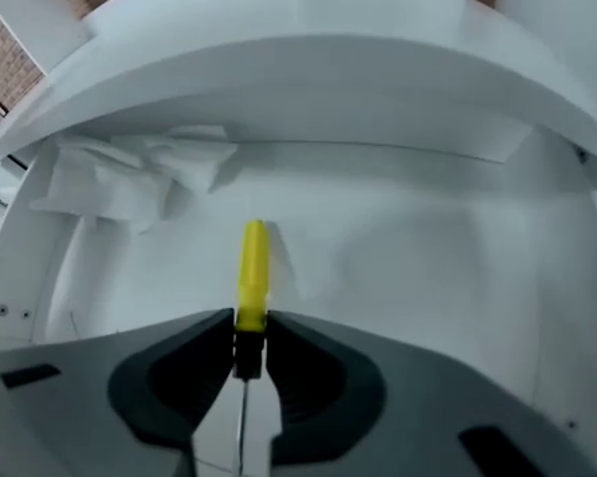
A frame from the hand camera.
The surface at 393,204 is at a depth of 17.2 centimeters.
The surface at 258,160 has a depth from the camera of 18.3 centimeters.
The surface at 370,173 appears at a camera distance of 17.7 centimeters.
